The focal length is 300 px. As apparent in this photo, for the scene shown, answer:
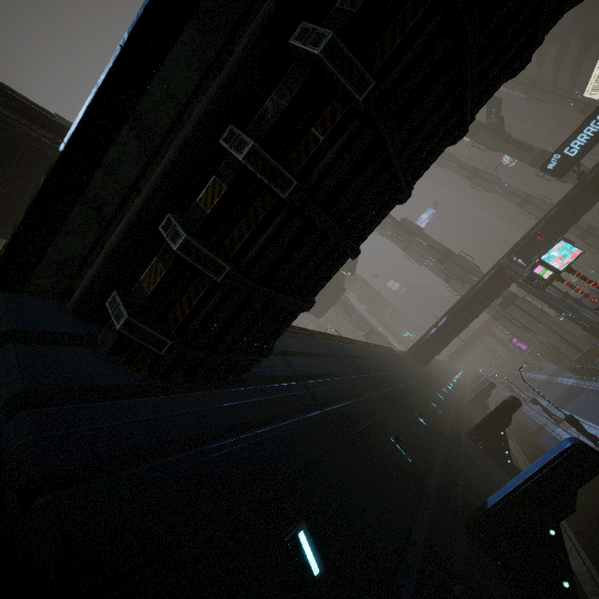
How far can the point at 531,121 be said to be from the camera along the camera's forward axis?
2798 inches

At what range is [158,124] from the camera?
3.95m

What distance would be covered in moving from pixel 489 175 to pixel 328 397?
55372mm

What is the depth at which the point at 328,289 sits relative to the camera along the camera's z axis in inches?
1660

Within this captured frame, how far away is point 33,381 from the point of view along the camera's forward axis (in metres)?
3.27

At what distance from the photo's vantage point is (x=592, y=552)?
38.2 ft

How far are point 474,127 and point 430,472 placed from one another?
46.7m

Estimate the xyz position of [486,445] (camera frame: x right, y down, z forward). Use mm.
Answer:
(10949, 8534, 17562)

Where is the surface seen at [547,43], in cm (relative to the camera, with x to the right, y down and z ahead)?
(4205, -4332, 5069)

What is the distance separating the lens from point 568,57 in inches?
1923

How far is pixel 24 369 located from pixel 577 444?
419 inches

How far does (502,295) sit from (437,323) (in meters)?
12.4

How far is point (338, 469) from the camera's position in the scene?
20.8ft

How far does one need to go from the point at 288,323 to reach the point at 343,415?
3962 mm

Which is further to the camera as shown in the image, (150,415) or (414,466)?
(414,466)

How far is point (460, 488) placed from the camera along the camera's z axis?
34.5 feet

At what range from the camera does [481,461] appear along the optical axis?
1553cm

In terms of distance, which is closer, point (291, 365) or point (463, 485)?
point (291, 365)

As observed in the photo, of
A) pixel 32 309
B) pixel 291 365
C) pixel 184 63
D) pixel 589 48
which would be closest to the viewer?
pixel 184 63

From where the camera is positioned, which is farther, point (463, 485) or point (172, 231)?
point (463, 485)

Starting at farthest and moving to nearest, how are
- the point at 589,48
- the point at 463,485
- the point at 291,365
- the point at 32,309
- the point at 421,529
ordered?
the point at 589,48, the point at 463,485, the point at 291,365, the point at 421,529, the point at 32,309

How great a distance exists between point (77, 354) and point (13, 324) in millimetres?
756

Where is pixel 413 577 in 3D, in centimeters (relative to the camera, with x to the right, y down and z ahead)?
(190, 464, 500)
